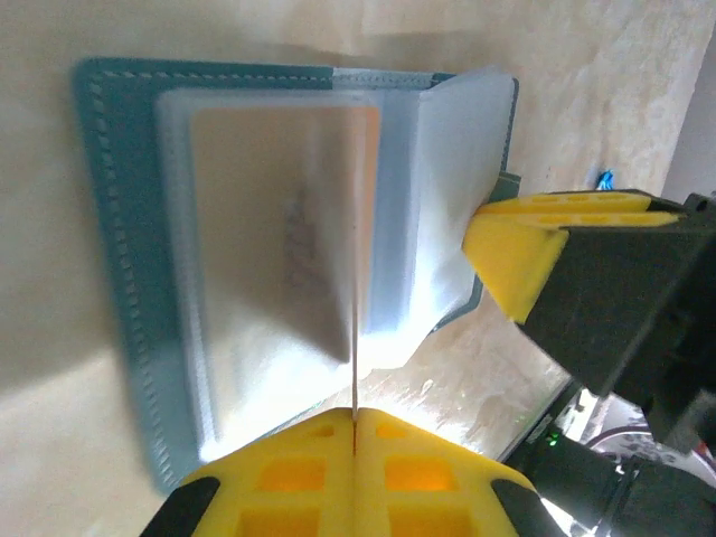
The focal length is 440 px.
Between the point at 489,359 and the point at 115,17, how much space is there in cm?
24.4

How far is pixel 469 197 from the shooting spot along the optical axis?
0.158 meters

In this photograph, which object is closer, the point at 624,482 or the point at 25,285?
the point at 25,285

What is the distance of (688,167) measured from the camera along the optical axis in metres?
0.502

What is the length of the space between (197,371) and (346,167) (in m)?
0.063

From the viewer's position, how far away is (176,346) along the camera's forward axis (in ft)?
0.326

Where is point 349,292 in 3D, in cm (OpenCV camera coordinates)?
(0.0, 0.6, 13.3)

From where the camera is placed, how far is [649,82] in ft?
1.038

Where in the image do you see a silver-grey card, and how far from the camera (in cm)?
[356,280], 13.3 cm

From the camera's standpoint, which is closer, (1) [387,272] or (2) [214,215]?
(2) [214,215]

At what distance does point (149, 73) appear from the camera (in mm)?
82

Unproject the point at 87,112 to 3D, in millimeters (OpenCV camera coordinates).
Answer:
(-46, -28, 76)

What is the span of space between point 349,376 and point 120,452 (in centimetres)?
7.0

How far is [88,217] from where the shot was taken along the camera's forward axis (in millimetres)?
85

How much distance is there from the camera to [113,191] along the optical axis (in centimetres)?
8.2

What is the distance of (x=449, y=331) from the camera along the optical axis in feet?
0.698

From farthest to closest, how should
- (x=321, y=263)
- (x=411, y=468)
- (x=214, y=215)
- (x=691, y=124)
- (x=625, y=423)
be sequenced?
(x=625, y=423) → (x=691, y=124) → (x=321, y=263) → (x=214, y=215) → (x=411, y=468)

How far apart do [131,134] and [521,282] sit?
0.114m
